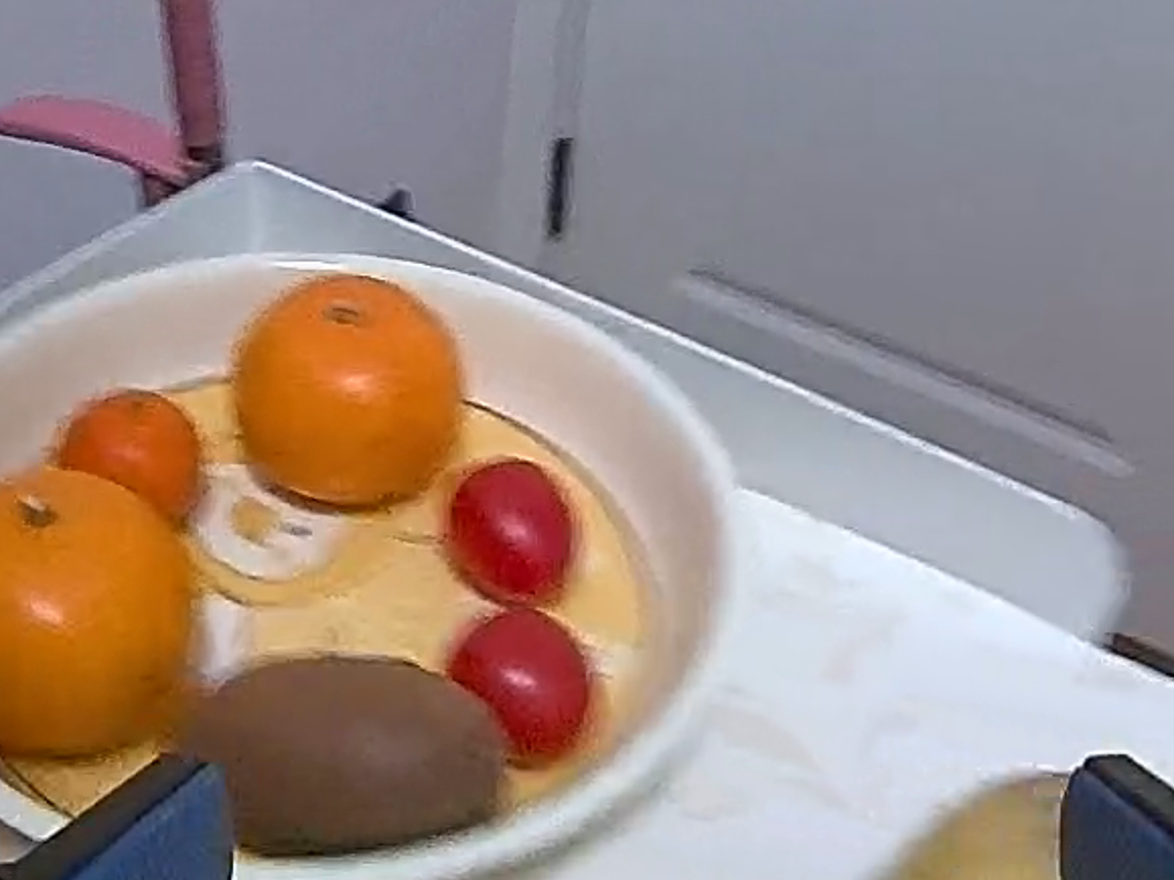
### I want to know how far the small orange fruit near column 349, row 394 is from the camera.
around 354 mm

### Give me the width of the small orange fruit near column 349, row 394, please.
around 56 mm

